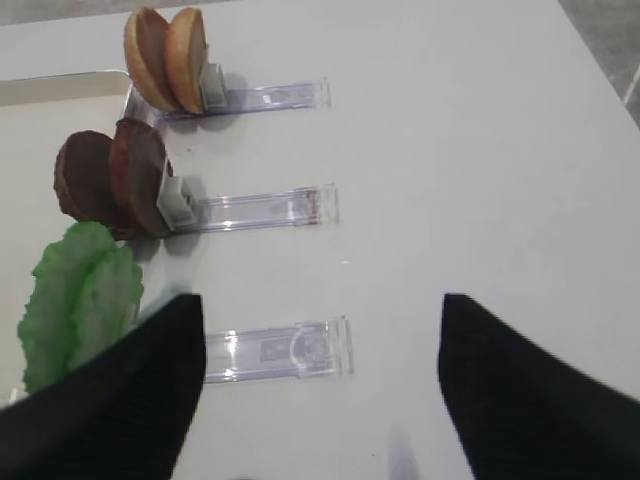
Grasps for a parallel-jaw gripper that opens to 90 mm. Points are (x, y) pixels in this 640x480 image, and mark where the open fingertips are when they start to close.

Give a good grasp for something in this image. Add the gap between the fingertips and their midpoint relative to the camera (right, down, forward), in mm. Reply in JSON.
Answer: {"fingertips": [[97, 178], [177, 167]], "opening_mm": 59, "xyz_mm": [-136, -38, 360]}

